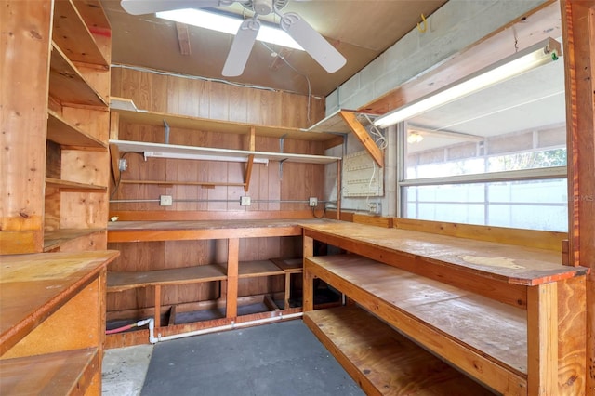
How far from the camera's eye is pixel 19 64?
101 cm

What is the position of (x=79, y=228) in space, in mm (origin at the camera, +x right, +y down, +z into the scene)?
(-1477, 205, 1762)

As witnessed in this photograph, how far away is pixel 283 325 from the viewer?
2195 millimetres

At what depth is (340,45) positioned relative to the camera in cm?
201

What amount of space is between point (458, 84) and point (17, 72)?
1890 millimetres

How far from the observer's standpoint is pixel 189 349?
187 centimetres

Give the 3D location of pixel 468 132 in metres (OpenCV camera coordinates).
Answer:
(1.24, -0.47, 1.88)

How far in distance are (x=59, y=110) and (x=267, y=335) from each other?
2.13 metres

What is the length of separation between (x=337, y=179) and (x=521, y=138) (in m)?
1.60

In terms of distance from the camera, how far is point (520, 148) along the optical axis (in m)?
1.48

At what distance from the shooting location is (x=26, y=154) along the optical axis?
1024 mm

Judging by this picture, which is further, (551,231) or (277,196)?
(277,196)

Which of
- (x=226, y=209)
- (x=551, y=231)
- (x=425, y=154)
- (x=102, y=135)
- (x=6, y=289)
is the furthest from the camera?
(x=226, y=209)

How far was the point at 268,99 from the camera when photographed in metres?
2.79

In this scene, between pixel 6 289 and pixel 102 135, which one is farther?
pixel 102 135

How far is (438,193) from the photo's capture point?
2.04 metres

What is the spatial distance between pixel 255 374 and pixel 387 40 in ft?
8.11

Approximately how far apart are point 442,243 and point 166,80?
2.65 meters

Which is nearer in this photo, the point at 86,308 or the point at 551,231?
the point at 86,308

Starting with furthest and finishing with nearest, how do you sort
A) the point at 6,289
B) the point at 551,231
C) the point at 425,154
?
1. the point at 425,154
2. the point at 551,231
3. the point at 6,289

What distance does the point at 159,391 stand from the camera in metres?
1.46

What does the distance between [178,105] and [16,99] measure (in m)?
1.57

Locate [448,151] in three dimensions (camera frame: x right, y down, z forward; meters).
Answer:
(1.18, -0.36, 2.03)
